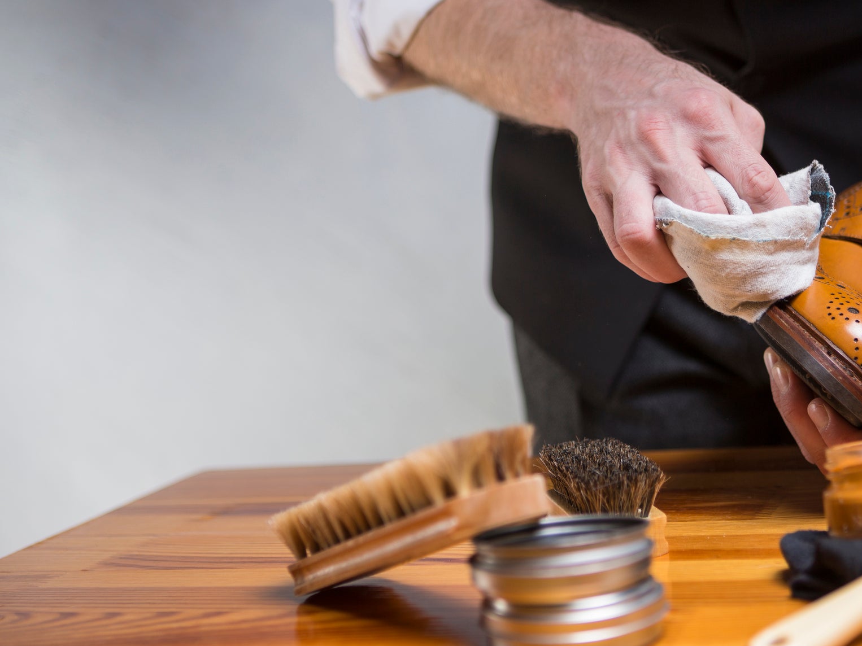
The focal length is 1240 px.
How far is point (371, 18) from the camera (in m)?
1.019
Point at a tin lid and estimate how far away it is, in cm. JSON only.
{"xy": [577, 612], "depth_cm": 54.0}
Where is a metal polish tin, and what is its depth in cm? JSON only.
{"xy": [569, 590], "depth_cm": 53.4}
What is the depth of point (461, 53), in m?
0.968
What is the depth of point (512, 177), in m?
1.126
